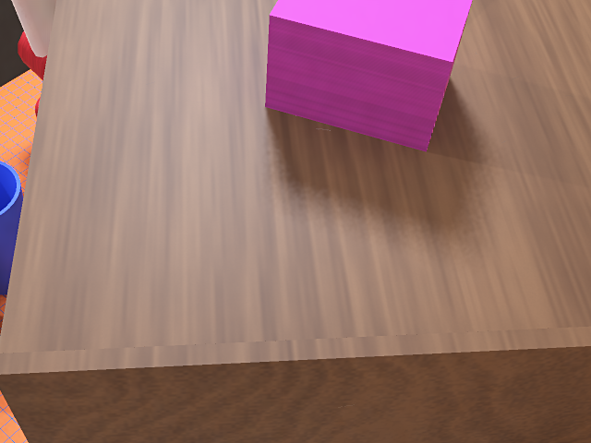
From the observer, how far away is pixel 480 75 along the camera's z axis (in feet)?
1.296

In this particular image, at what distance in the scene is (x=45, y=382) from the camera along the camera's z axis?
28.1cm

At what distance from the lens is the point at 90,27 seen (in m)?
0.399

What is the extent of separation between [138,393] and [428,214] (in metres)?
0.144

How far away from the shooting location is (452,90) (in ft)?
1.267

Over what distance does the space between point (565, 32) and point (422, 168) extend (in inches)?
5.51

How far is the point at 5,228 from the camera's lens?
59.9 cm

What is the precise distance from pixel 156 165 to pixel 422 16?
0.135m

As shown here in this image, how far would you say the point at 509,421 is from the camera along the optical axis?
0.351 meters

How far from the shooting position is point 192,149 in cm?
34.9

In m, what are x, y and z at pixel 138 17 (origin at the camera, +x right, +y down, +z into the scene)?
(-0.084, -0.109, 0.407)

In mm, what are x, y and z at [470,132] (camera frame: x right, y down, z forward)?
(85, -43, 368)

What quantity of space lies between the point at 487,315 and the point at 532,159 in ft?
0.308

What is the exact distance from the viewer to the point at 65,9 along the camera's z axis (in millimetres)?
407

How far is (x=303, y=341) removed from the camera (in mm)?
290

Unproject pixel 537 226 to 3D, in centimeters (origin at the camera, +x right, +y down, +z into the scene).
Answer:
(10.6, 0.2, 33.4)
